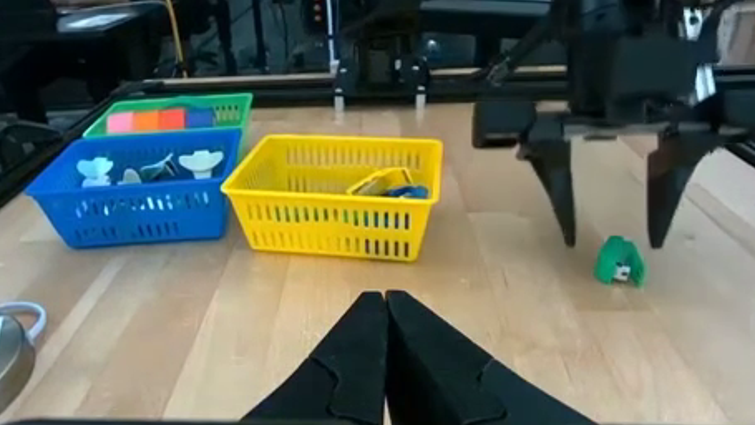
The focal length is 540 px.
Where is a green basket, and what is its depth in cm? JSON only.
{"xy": [231, 107], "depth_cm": 58.5}
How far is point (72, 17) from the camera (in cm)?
209.8
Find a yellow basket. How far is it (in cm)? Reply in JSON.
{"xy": [301, 218], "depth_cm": 37.6}
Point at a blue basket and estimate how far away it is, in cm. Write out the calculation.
Pixel: (176, 210)
Edges: (32, 197), (221, 183)
Size in the image = sqrt((221 - 32)^2 + (197 - 183)^2) = 190 px
Actual size: about 13.9 cm
Distance from the camera = focal length * actual size / size in the image = 540 * 13.9 / 190 = 39.5 cm
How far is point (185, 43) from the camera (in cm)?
284.5
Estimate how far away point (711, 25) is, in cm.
29.6
